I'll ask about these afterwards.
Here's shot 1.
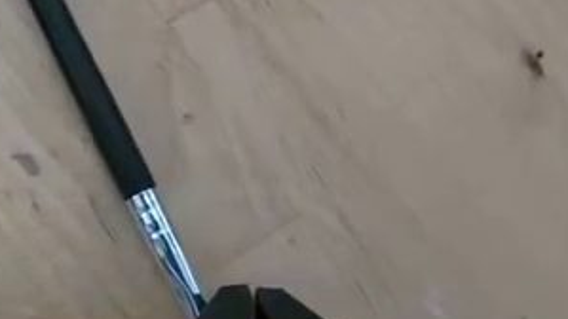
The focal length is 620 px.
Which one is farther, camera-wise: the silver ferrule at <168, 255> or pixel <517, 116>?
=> pixel <517, 116>
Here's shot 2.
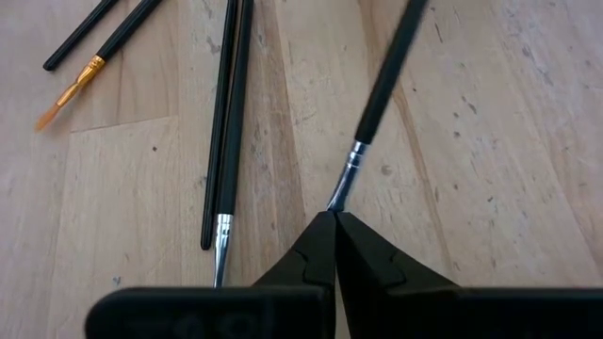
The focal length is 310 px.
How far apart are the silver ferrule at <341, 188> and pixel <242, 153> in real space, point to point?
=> 3.7 cm
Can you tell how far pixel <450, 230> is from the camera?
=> 10.1 cm
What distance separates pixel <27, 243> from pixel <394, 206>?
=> 12.1 cm
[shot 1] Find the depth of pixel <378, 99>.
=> 12.3 cm
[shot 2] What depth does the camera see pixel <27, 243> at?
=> 9.9 cm
